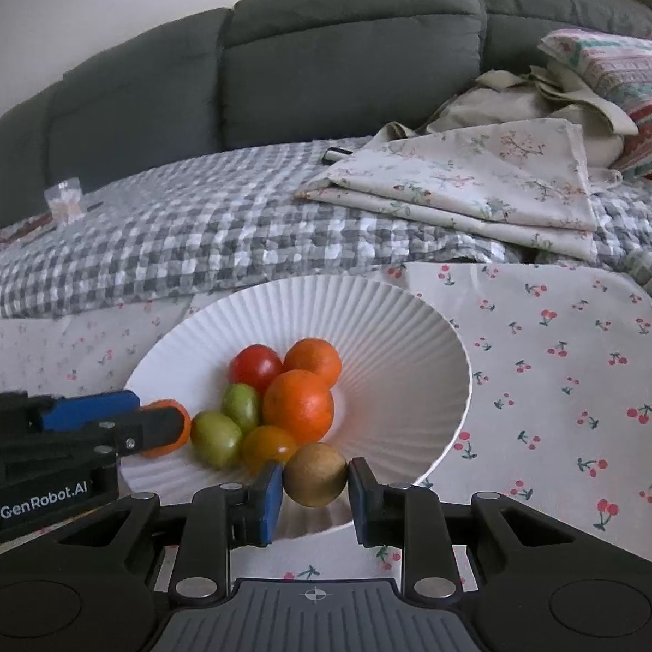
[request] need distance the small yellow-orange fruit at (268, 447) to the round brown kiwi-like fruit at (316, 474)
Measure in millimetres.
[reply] Just about 68 millimetres.
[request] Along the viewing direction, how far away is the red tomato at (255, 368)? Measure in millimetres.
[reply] The camera is 246 millimetres from the red tomato at (255, 368).
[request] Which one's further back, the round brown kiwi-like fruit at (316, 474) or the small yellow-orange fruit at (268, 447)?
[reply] That's the small yellow-orange fruit.
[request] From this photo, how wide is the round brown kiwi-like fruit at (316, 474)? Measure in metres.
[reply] It measures about 0.020 metres.
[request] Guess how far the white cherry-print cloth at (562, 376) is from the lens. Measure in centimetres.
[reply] It's about 22.5 centimetres away.
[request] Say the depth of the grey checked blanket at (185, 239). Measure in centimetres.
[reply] Close to 40.4 centimetres.
